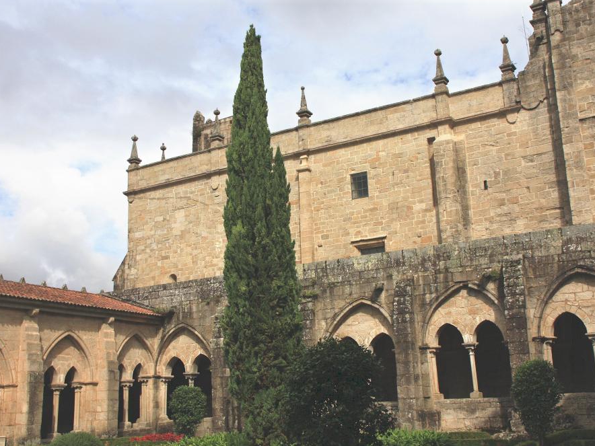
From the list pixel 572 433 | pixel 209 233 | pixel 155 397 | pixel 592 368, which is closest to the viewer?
pixel 572 433

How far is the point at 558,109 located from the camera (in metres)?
22.3

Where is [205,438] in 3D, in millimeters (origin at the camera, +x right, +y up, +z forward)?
(-2043, -4805, 15635)

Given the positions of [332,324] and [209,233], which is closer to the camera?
[332,324]

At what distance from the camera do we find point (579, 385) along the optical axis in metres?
19.4

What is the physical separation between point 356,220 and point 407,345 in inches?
339

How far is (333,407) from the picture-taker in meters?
10.0

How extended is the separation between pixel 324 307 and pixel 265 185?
4396mm

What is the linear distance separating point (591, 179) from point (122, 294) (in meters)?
15.9

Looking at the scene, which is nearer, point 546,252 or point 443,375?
point 546,252

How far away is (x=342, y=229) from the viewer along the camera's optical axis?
85.6 feet

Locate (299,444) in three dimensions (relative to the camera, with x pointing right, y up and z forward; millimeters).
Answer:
(24, -3185, 10096)

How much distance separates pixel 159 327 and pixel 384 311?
8.02 meters

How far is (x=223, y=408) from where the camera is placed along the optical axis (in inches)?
791

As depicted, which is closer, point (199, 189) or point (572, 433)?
point (572, 433)

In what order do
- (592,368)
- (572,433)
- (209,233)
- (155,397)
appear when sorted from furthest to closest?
1. (209,233)
2. (155,397)
3. (592,368)
4. (572,433)

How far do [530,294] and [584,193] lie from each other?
6.13 meters

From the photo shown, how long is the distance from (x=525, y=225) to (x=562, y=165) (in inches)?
88.1

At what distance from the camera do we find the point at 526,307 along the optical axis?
54.9ft

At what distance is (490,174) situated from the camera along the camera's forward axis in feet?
77.6

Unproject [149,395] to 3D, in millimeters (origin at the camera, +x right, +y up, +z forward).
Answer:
(-4791, -5563, 22723)

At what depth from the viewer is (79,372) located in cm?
2054

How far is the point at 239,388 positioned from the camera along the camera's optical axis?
16448 mm
